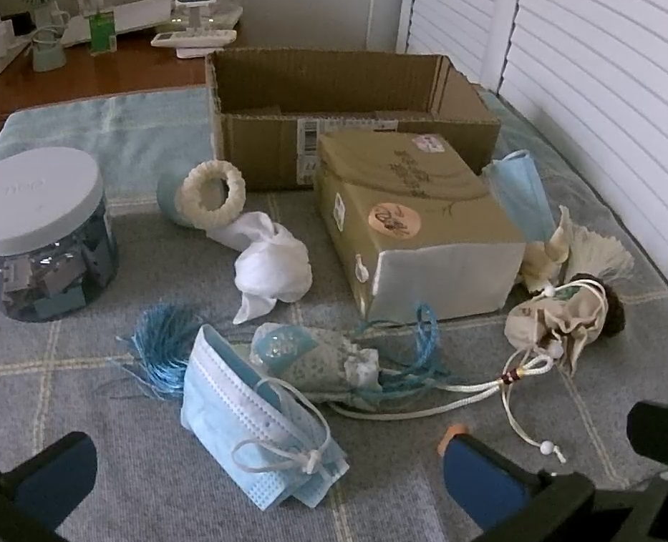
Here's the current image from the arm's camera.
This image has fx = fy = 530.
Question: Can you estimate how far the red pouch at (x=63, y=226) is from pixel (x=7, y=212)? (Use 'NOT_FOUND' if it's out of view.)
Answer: NOT_FOUND

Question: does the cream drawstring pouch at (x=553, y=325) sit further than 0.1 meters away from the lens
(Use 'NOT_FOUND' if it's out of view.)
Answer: Yep.

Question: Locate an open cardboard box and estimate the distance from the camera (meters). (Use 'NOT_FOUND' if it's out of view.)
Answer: (x=349, y=104), 0.499 meters

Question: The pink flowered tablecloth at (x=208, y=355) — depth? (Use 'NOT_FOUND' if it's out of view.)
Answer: NOT_FOUND

